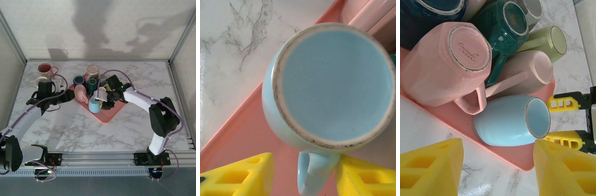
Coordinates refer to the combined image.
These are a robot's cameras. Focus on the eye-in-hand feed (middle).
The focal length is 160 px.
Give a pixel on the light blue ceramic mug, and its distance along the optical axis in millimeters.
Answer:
(336,85), 70 millimeters

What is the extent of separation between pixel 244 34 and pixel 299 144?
155mm

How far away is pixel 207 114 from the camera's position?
0.545 ft

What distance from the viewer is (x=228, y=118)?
15.7 cm

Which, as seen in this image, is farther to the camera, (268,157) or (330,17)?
(330,17)

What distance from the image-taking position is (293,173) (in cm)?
16.1

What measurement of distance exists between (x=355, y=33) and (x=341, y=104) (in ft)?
0.11

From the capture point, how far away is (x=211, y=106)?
0.17m

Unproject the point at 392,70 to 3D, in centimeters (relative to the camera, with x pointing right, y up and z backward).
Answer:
(4.4, 1.3, -7.3)

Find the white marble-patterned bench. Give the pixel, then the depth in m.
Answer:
(209, 41), 0.176 m

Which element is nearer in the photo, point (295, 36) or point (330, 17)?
point (295, 36)

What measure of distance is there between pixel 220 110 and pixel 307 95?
131mm

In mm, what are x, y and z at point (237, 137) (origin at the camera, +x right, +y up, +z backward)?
(-60, -40, -162)

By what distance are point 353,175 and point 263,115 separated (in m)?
0.12

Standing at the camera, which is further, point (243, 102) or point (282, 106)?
point (243, 102)

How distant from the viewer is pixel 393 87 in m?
0.07

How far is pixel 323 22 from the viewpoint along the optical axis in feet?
0.59

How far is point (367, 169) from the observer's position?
6.9 centimetres

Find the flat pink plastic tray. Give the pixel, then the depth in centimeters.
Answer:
[226, 139], 16.0 centimeters

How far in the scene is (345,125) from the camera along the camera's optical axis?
0.07 m
